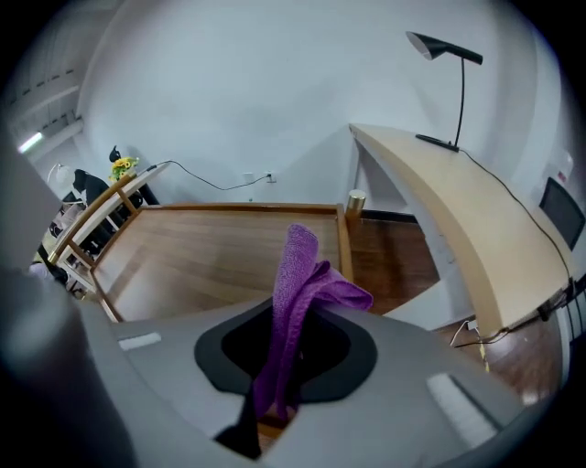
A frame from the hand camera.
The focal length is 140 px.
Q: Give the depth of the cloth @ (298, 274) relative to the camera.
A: 97 mm
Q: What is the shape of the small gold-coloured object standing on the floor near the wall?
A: Cylindrical
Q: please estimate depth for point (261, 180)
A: 1040 mm
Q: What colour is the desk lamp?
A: Black
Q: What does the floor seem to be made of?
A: Wood
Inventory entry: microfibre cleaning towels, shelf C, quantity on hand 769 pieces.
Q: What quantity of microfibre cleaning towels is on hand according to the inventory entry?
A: 769 pieces
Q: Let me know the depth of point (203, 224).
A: 221 mm
